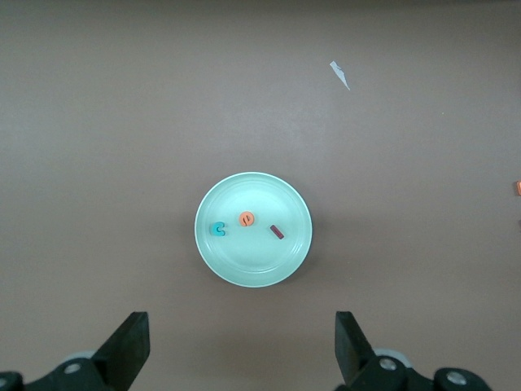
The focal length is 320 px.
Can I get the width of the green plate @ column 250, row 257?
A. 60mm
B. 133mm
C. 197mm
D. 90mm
C. 197mm
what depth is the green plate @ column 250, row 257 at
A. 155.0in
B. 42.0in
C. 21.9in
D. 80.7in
C. 21.9in
